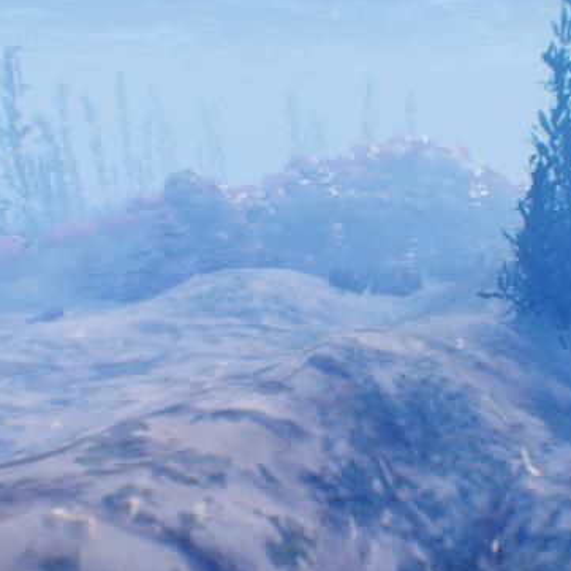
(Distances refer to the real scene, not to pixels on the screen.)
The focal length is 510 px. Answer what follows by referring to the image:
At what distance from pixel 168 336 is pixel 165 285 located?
12.7 feet

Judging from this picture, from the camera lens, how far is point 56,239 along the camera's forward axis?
18.2m

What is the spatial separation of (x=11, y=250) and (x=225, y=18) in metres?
25.8

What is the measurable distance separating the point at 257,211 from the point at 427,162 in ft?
30.7

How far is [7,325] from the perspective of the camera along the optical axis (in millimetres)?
15122

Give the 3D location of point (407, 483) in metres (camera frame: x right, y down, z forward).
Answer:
(1.18, 1.88, 4.76)

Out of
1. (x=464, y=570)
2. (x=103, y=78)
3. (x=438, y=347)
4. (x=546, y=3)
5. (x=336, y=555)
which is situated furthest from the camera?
(x=103, y=78)

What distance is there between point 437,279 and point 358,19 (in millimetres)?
27351

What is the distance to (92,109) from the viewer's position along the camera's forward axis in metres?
29.7

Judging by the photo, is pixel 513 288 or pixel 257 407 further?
pixel 513 288

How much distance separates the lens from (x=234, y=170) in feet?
226

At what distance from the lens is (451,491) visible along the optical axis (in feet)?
15.5

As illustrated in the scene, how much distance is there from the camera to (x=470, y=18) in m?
35.5

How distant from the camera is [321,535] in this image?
157 inches

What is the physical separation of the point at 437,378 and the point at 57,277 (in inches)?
582

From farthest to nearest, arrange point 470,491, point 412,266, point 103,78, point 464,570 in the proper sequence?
1. point 103,78
2. point 412,266
3. point 470,491
4. point 464,570

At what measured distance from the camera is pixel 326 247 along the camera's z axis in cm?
1852

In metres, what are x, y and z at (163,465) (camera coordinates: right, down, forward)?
(-0.85, 1.30, 3.81)

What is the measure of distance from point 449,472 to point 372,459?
82 centimetres

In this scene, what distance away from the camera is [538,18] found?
35.4 meters

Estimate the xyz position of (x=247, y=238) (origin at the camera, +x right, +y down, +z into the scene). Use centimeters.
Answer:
(-121, -165, 1776)

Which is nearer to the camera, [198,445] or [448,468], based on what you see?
[198,445]

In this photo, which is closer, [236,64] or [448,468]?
[448,468]
